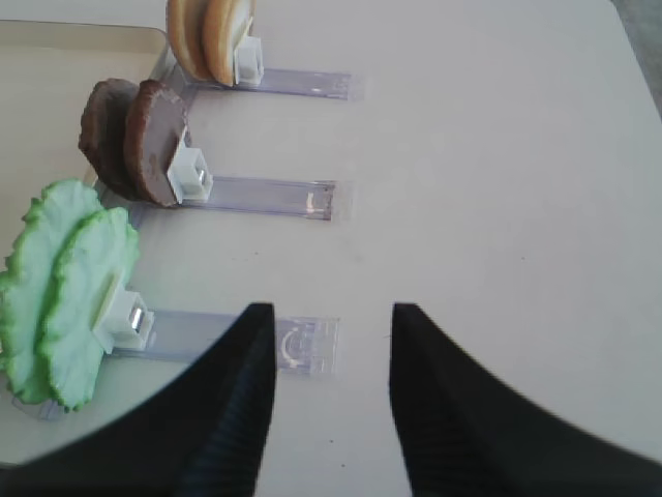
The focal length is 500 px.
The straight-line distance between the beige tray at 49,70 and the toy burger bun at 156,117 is 24.7cm.
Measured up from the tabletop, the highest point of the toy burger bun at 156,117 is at 9.8cm.
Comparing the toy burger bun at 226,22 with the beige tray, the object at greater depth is the beige tray.
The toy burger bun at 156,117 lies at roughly 35.1cm from the camera.
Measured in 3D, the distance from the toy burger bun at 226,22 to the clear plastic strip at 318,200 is 17.7cm.
